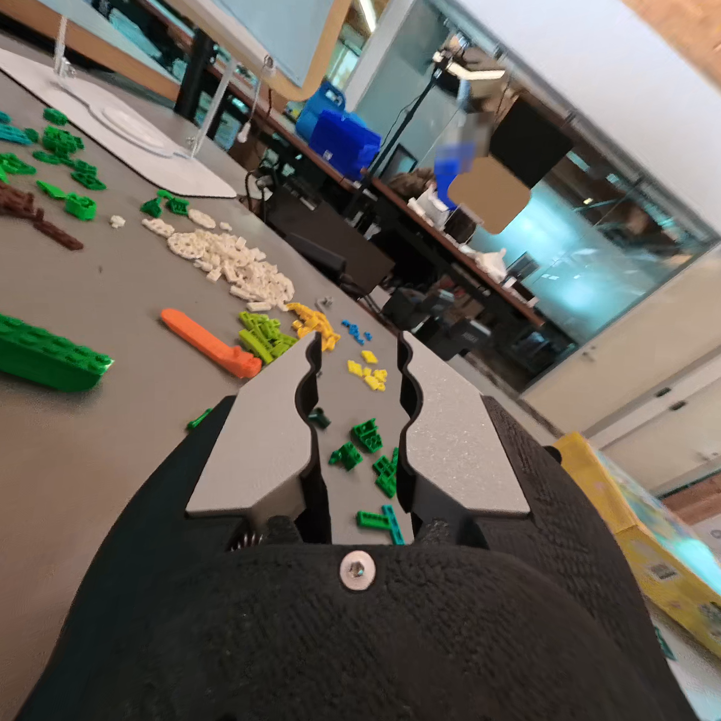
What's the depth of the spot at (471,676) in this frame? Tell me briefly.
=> Estimated at 0.04 m.
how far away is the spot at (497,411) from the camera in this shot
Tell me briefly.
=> I'd say 0.09 m.
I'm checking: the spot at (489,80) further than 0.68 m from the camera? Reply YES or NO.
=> YES
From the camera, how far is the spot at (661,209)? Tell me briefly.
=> It's 3.02 m away.
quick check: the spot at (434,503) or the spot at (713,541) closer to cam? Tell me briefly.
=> That would be the spot at (434,503).
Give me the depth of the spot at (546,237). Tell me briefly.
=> 3.39 m or so.
